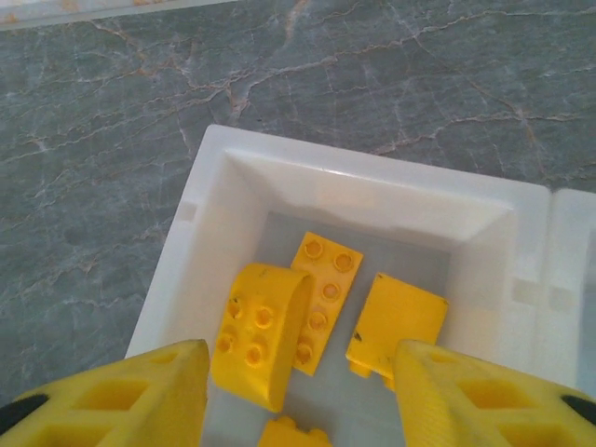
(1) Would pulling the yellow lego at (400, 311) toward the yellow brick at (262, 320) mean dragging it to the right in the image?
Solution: No.
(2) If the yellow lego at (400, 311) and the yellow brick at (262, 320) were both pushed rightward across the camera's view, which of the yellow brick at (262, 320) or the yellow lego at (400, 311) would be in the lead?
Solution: The yellow lego.
